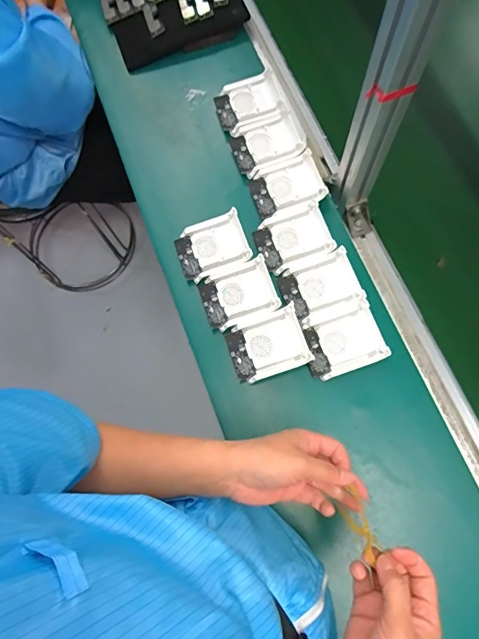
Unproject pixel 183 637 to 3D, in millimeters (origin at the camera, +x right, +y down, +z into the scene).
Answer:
(-28, 161, 221)

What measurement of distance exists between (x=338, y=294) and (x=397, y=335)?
0.365ft

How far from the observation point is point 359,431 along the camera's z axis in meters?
0.631

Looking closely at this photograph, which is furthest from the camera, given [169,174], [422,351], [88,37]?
[88,37]

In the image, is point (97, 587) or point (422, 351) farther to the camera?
point (422, 351)

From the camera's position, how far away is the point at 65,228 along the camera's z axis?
1.719m

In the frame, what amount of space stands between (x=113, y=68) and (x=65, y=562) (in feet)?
2.916

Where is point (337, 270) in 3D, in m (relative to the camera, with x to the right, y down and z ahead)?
(0.150, -0.075, 0.673)

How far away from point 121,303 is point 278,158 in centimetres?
96.5

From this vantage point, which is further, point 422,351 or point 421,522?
point 422,351

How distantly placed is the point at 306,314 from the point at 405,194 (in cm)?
27.4

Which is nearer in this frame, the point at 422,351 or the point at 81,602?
the point at 81,602

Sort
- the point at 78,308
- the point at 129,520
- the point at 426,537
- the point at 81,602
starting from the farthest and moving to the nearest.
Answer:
the point at 78,308
the point at 426,537
the point at 129,520
the point at 81,602

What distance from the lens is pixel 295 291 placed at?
679mm

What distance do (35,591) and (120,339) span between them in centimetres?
142.2

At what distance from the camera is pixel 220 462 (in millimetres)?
405

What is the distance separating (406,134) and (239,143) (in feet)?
0.952

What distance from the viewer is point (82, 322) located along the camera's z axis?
1578 mm

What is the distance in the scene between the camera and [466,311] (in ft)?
2.245

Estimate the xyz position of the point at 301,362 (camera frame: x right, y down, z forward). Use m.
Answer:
(0.090, 0.063, 0.642)

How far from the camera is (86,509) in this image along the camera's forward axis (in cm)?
29.6

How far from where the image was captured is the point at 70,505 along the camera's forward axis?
296mm

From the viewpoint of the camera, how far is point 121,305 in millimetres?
1548
